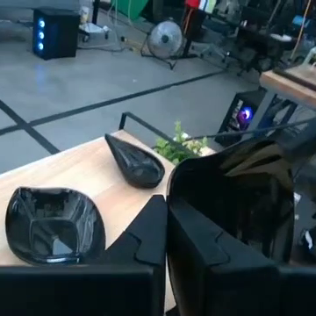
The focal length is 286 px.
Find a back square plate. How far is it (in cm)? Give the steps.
Location: (53, 223)
Opposite edges: (5, 225), (103, 225)
Apparent span = 103 - 5 = 98 px
Physical span ≈ 8.5 cm
Depth = focal length · physical span / apparent span = 286 · 8.5 / 98 = 24.8 cm
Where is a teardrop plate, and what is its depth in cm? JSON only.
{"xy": [134, 161], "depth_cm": 36.3}
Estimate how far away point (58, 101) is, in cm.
252.4
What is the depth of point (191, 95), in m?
3.313
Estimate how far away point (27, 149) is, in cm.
191.4
